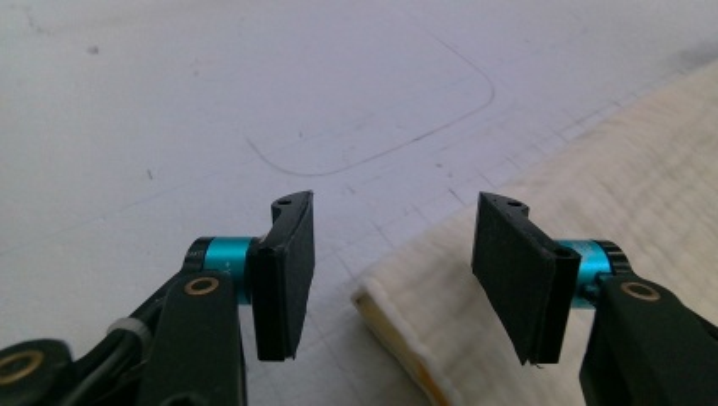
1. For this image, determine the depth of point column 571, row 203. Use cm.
approximately 15.0 centimetres
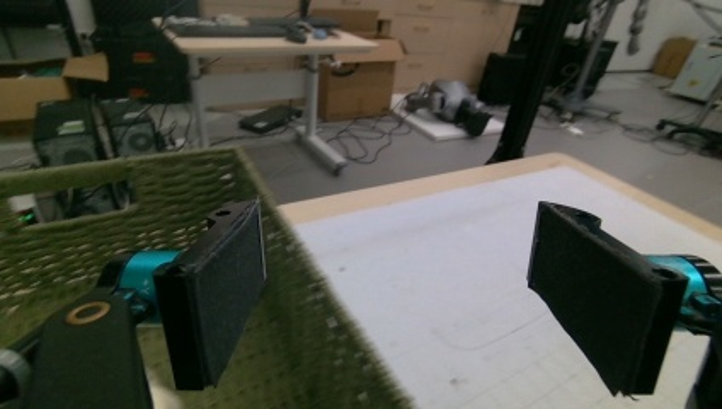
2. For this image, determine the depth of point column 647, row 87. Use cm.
approximately 448.3 centimetres
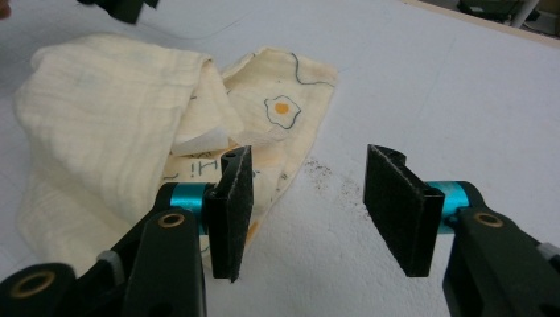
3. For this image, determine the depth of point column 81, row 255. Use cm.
approximately 14.6 centimetres
